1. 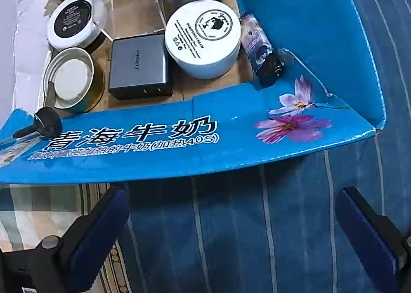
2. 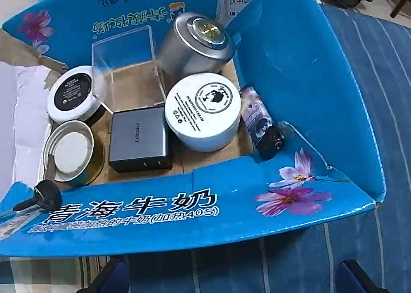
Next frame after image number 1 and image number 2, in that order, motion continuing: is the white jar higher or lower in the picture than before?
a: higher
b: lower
b
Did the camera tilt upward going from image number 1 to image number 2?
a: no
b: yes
b
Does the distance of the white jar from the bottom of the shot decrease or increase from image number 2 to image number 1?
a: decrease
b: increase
b
